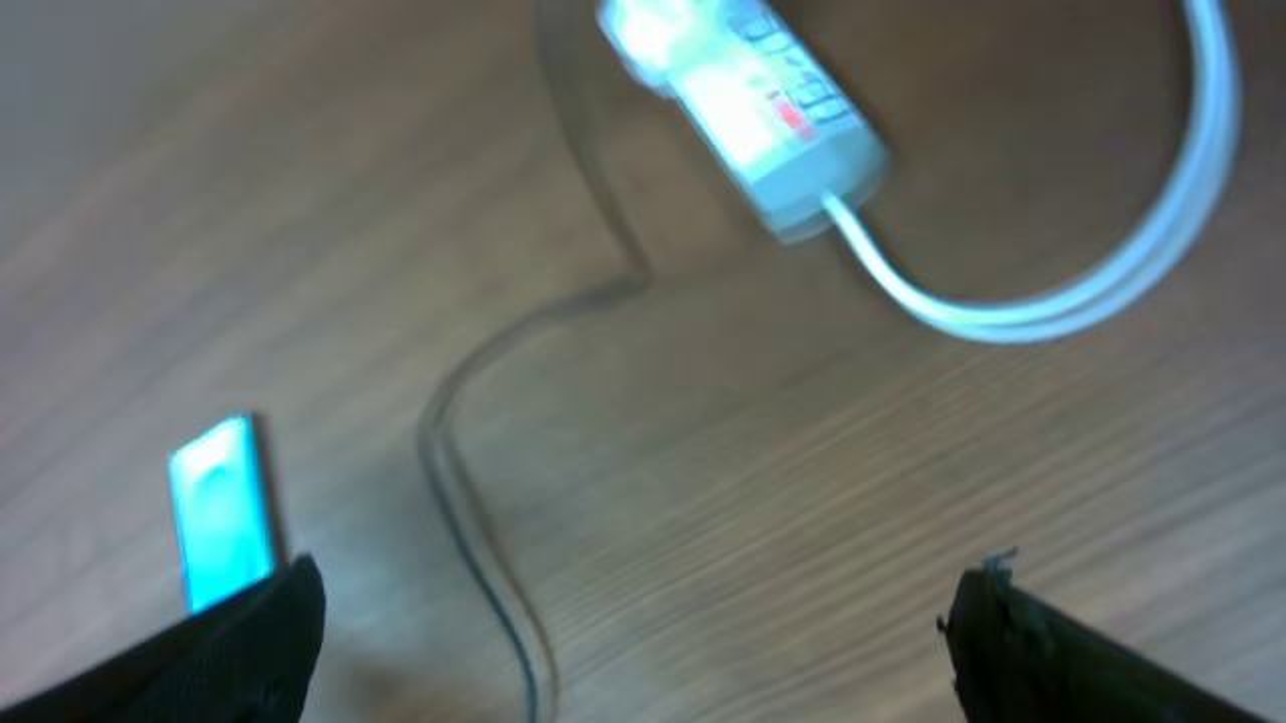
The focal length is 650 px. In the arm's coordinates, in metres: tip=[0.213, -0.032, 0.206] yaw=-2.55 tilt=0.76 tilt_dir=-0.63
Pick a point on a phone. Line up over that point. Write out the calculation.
Phone: pixel (222, 491)
Going straight down, the gripper lands at: (788, 560)
Gap right in the picture: about -0.352 m
Gap up in the picture: about 0.038 m
Picture right, in the arm's axes = (cos(yaw), sin(yaw)) = (cos(-2.55), sin(-2.55)) = (-0.830, -0.558)
Picture up, in the arm's axes = (-sin(yaw), cos(yaw)) = (0.558, -0.830)
Move = gap right * picture right + gap up * picture up = -0.352 * (-0.830, -0.558) + 0.038 * (0.558, -0.830) = (0.313, 0.165) m
Goal = tip + move = (0.213, -0.032) + (0.313, 0.165) = (0.526, 0.133) m
Length of the move = sqrt(0.313^2 + 0.165^2) = 0.354 m
Lined up before moving (within 0.02 m)? 0.354 >= 0.02, so no
